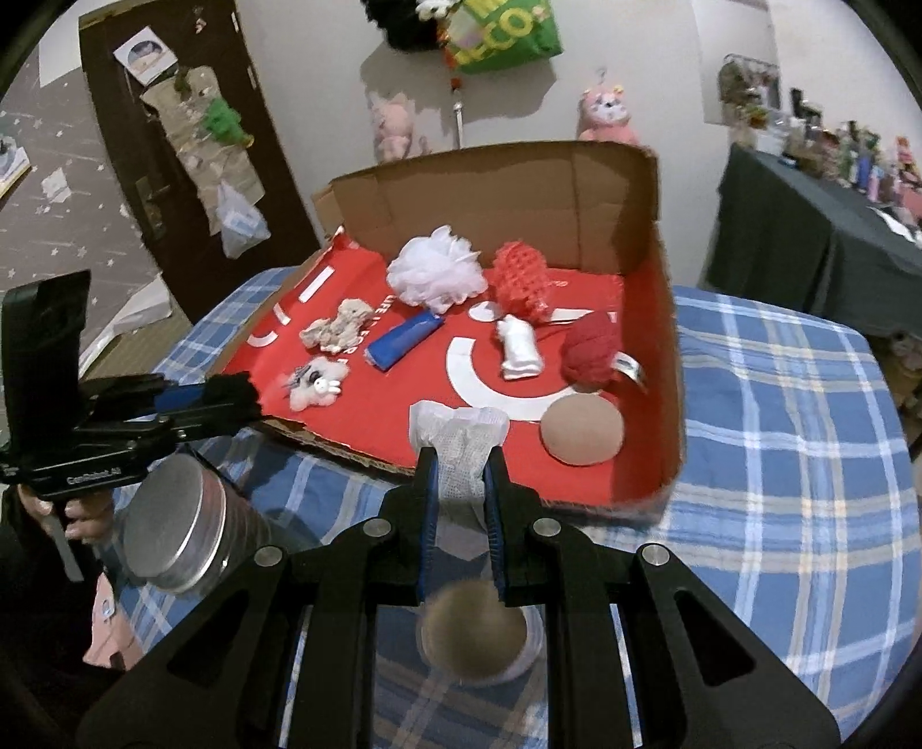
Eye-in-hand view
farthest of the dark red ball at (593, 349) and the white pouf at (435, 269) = The white pouf.
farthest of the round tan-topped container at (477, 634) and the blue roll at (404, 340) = The blue roll.
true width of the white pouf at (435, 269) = 3.5 in.
